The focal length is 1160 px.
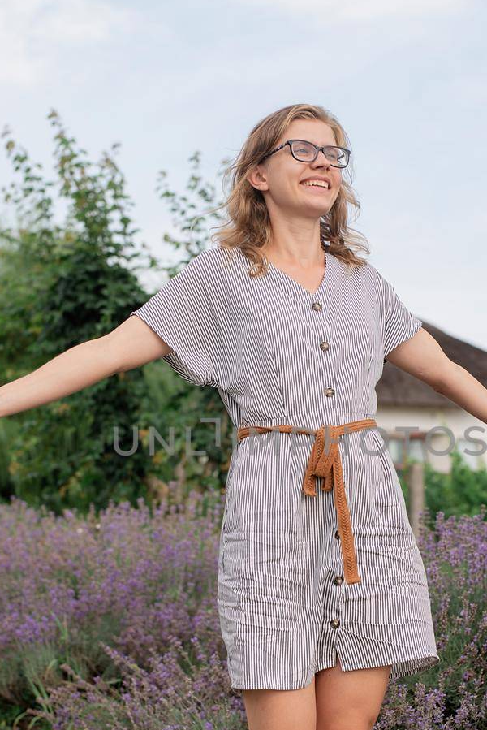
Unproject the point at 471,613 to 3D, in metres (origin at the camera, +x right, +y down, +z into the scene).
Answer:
(0.73, 0.80, 3.64)

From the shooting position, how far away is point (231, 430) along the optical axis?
9.29 m

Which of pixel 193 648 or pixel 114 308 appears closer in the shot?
pixel 193 648

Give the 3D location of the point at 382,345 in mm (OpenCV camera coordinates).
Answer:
(341, -48, 2830)

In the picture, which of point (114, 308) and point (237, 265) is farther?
point (114, 308)

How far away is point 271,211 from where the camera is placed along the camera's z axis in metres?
2.79

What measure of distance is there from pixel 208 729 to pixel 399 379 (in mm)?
15262

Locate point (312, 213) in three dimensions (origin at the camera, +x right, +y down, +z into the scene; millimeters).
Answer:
(163, -353, 2737)

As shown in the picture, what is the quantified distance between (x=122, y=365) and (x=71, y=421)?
318 inches

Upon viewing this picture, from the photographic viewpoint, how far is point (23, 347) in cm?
1301

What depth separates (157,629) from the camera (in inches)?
199

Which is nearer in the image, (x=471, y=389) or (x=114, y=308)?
(x=471, y=389)

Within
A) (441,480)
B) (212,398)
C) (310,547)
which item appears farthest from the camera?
(441,480)

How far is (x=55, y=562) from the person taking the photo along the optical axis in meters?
6.18

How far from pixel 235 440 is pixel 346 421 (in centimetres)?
27

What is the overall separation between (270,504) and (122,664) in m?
2.65

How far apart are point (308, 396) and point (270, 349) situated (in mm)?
135

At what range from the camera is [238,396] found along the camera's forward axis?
2647 mm

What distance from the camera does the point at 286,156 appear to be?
8.94 feet

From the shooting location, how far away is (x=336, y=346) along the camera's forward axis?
8.63 ft

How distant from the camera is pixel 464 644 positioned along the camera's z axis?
354 cm

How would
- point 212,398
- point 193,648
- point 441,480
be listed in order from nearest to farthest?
point 193,648 → point 212,398 → point 441,480

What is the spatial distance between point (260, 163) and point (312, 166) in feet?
0.51
